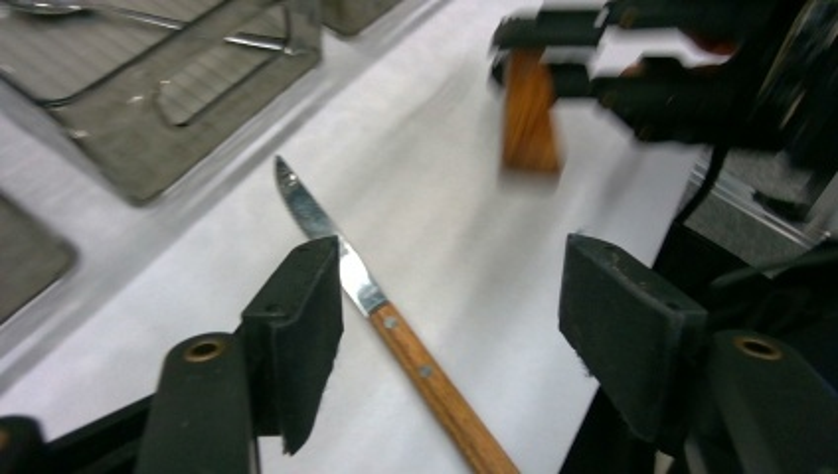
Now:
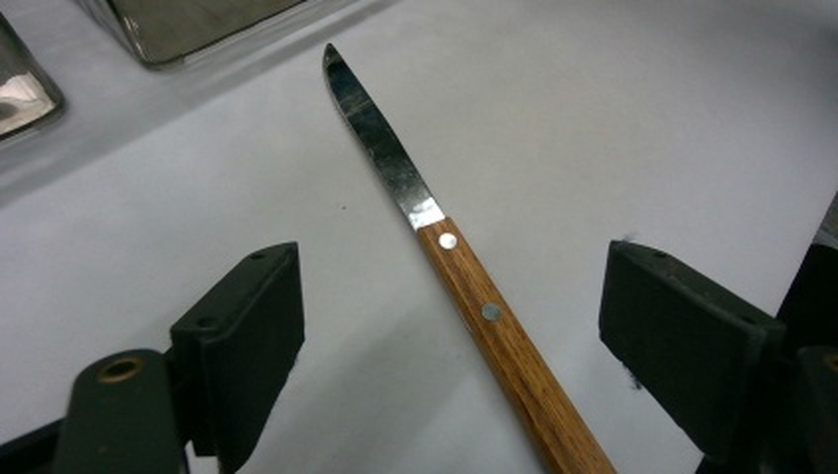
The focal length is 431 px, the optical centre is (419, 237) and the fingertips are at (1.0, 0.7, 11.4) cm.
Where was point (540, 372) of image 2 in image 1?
[462, 407]
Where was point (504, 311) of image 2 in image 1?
[435, 368]
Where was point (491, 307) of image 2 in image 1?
[425, 367]
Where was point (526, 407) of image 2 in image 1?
[454, 433]
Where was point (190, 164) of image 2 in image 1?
[189, 287]
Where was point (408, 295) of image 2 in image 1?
[367, 364]
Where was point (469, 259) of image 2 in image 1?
[406, 334]
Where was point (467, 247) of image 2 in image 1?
[404, 325]
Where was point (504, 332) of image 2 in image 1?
[435, 385]
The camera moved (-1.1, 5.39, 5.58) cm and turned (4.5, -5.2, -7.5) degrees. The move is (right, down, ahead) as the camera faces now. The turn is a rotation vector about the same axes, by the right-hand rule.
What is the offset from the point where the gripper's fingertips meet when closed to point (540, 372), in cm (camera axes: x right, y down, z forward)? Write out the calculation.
Match in image 1: (462, 407)
Lens distortion: small
Without the rotation = (462, 407) rotated by (-4.5, 5.2, 7.5) degrees = (478, 457)
Disparity in y = 457 - 372 = 85 px
Pixels from centre = 457 - 237 = 220 px
Depth = (focal length * move down - pixels from centre * move ahead) / disparity = (431 * 5.39 - 220 * 5.58) / 85 = (2323.09 - 1227.6) / 85 = 1095.49 / 85 = 12.9 cm
Right of the camera = (x - centre x) * depth / focal length = (540 - 419) * 12.9 / 431 = 3.6 cm
Down from the camera = (y - centre y) * depth / focal length = (372 - 237) * 12.9 / 431 = 4.0 cm
Offset = (right, down, depth) - fingertips = (3.6, 4.0, 12.9) - (1.0, 0.7, 11.4) = (2.6, 3.3, 1.5) cm
Between the fingers? no
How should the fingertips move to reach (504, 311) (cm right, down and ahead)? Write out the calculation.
Match in image 1: (435, 368)
Lens distortion: small
Without the rotation = (435, 368) rotated by (-4.5, 5.2, 7.5) degrees = (455, 410)
Disparity in y = 410 - 311 = 99 px
Pixels from centre = 410 - 237 = 173 px
Depth = (focal length * move down - pixels from centre * move ahead) / disparity = (431 * 5.39 - 173 * 5.58) / 99 = (2323.09 - 965.34) / 99 = 1357.75 / 99 = 13.7 cm
Right of the camera = (x - centre x) * depth / focal length = (504 - 419) * 13.7 / 431 = 2.7 cm
Down from the camera = (y - centre y) * depth / focal length = (311 - 237) * 13.7 / 431 = 2.4 cm
Offset = (right, down, depth) - fingertips = (2.7, 2.4, 13.7) - (1.0, 0.7, 11.4) = (1.7, 1.7, 2.3) cm
Between the fingers? no
